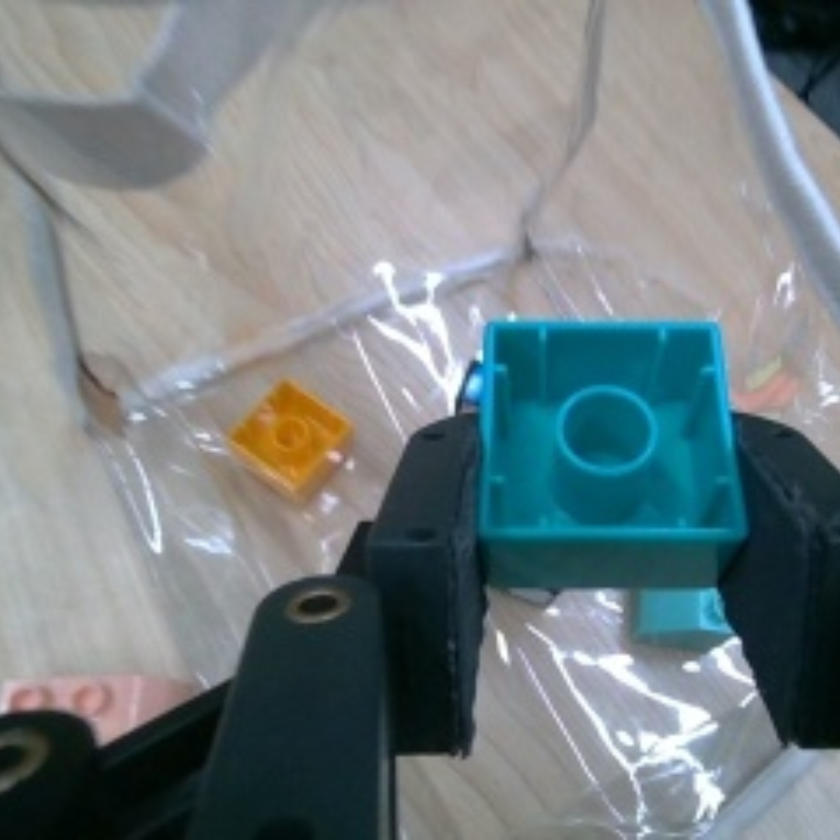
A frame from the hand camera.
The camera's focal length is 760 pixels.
<question>For the orange block at pixel (288, 442), is its width over 6 cm? Reply YES or NO.</question>
<answer>NO.</answer>
<question>Could you estimate how far the orange block at pixel (288, 442) is from the camera? (in centimeters)</question>
<answer>27.3</answer>
